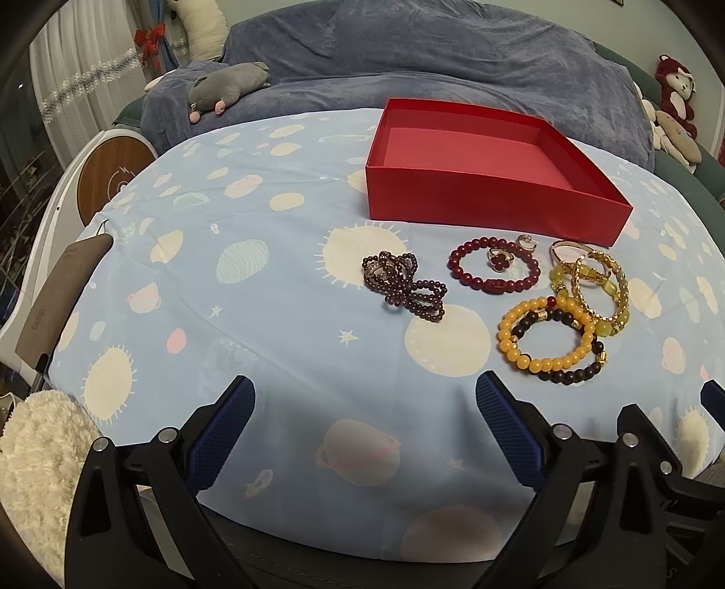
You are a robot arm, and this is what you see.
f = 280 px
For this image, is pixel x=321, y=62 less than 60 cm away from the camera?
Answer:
No
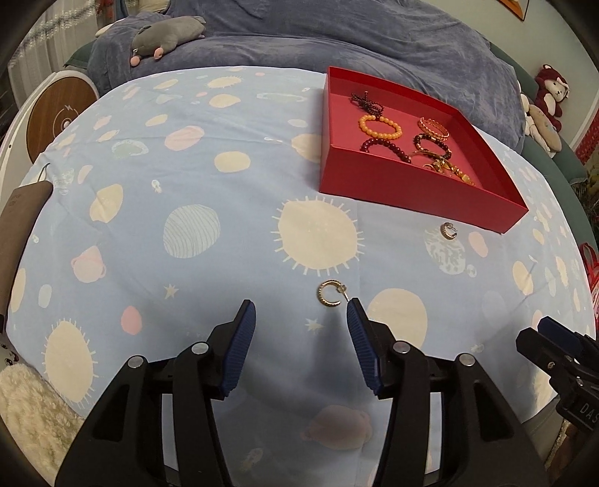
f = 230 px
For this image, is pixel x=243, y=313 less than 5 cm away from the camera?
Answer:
No
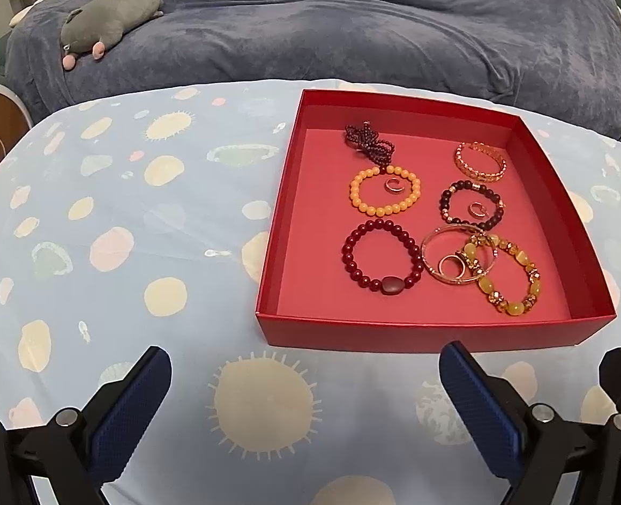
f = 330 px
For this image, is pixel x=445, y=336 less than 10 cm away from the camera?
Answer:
No
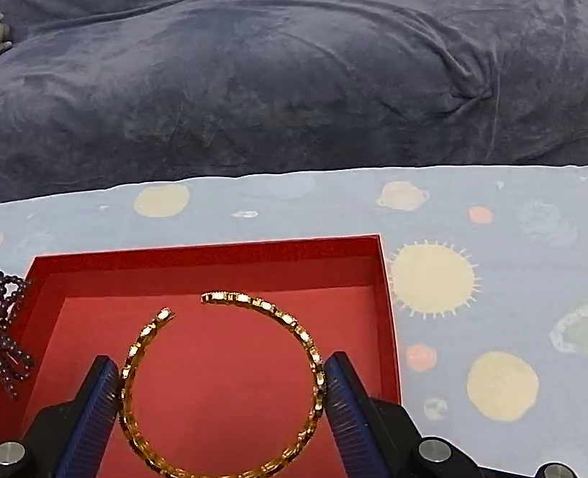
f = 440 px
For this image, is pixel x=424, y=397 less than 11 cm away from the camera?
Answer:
No
